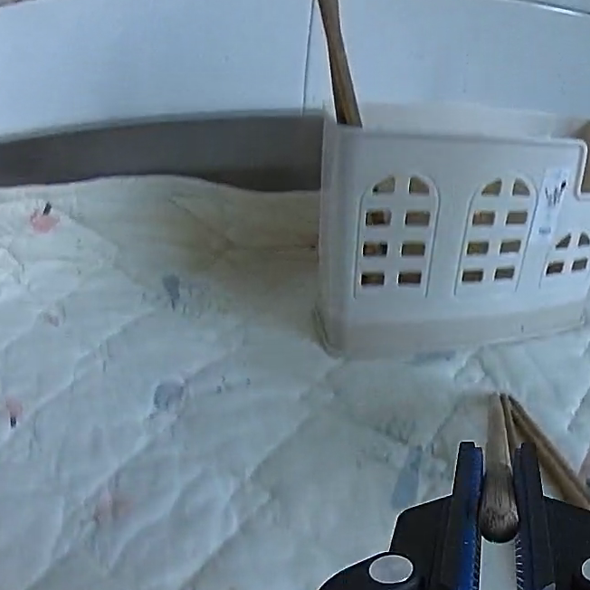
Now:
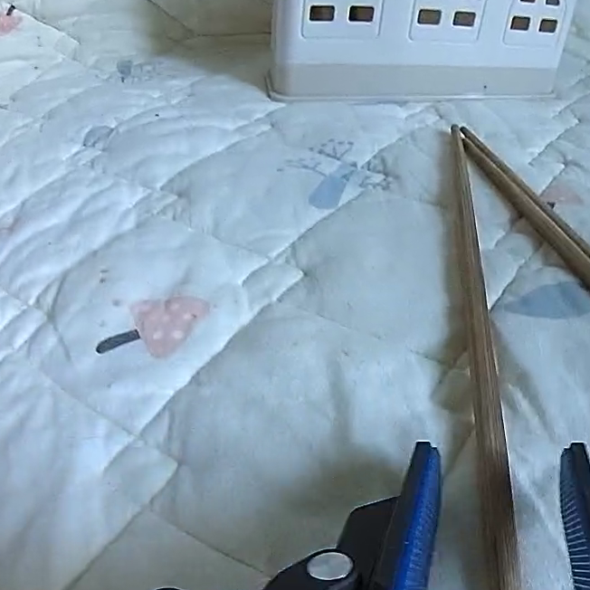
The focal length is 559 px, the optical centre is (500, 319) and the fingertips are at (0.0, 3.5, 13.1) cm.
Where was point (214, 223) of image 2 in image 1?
[314, 530]
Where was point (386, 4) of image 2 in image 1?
[433, 269]
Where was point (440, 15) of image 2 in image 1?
[482, 274]
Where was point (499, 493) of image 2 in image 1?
out of view
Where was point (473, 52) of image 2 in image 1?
[513, 300]
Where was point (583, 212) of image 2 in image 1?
out of view
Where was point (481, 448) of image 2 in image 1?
out of view
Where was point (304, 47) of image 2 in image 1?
[357, 308]
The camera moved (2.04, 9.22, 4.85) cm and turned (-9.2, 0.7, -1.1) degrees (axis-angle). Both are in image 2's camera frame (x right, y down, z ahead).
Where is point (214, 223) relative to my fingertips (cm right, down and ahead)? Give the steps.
In image 1: (314, 530)
Lens distortion: too large to triangulate
Depth by eye: about 18.9 cm
Right of the camera: about -10.8 cm
Down from the camera: about -3.6 cm
Offset = (right, down, depth) - fingertips = (-10.8, -3.6, 18.9) - (0.0, 3.5, 13.1) = (-10.8, -7.1, 5.8) cm
Between the fingers? no
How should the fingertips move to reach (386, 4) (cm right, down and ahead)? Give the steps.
In image 1: (433, 269)
Lens distortion: too large to triangulate
Depth by eye: about 27.0 cm
Right of the camera: about -6.3 cm
Down from the camera: about -17.4 cm
Offset = (right, down, depth) - fingertips = (-6.3, -17.4, 27.0) - (0.0, 3.5, 13.1) = (-6.3, -20.9, 13.9) cm
Between the fingers? no
